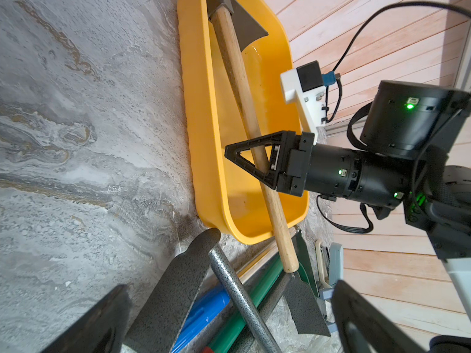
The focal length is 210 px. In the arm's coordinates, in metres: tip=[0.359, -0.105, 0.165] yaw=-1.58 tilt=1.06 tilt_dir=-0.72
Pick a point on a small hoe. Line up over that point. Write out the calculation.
Small hoe: at (235, 71)
Where the gripper would land: (108, 261)
Error right in the image: about 0.092 m
Error up in the image: about 0.206 m
Image right, in the arm's axes = (cos(yaw), sin(yaw)) = (cos(-1.58), sin(-1.58)) = (-0.009, -1.000)
Image up, in the arm's axes = (-sin(yaw), cos(yaw)) = (1.000, -0.009)
Move = error right * image right + error up * image up = 0.092 * (-0.009, -1.000) + 0.206 * (1.000, -0.009) = (0.205, -0.094) m
Goal = tip + move = (0.359, -0.105) + (0.205, -0.094) = (0.564, -0.199) m
Length of the move = sqrt(0.205^2 + (-0.094)^2) = 0.226 m
Lined up already (within 0.02 m)? 0.226 >= 0.02, so no
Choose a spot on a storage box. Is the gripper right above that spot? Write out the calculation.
Storage box: at (199, 112)
Where the gripper would land: (108, 261)
Error right in the image: about 0.065 m
Error up in the image: about 0.153 m
Image right, in the arm's axes = (cos(yaw), sin(yaw)) = (cos(-1.58), sin(-1.58)) = (-0.009, -1.000)
Image up, in the arm's axes = (-sin(yaw), cos(yaw)) = (1.000, -0.009)
Move = error right * image right + error up * image up = 0.065 * (-0.009, -1.000) + 0.153 * (1.000, -0.009) = (0.152, -0.066) m
Goal = tip + move = (0.359, -0.105) + (0.152, -0.066) = (0.511, -0.171) m
Length of the move = sqrt(0.152^2 + (-0.066)^2) = 0.166 m
Lined up (within 0.02 m)? 0.166 >= 0.02, so no
